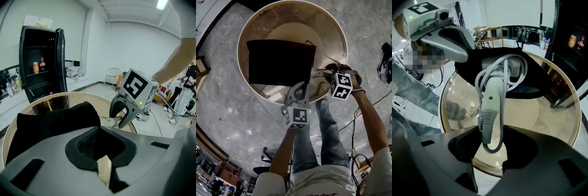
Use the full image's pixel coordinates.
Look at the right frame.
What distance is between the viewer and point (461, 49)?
0.227 feet

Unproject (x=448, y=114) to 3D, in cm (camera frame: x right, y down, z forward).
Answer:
(-32.9, 13.7, 40.6)

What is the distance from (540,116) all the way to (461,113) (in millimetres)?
792

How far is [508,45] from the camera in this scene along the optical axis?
990 millimetres

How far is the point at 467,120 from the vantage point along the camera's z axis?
0.554 metres

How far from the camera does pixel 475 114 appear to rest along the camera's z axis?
598 mm

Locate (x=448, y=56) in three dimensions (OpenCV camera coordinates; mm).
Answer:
(-71, -68, 73)

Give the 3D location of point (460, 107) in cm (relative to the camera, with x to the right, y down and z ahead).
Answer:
(-27.9, 9.1, 50.8)

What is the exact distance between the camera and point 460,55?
0.234 feet

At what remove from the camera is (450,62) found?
1769 millimetres

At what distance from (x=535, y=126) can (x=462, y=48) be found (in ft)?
2.328

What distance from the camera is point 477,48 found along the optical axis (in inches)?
71.58

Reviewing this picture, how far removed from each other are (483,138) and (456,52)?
0.140 m

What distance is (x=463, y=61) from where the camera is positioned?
85 mm

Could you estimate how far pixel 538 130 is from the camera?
0.422 meters

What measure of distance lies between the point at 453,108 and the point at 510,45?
153.5 cm
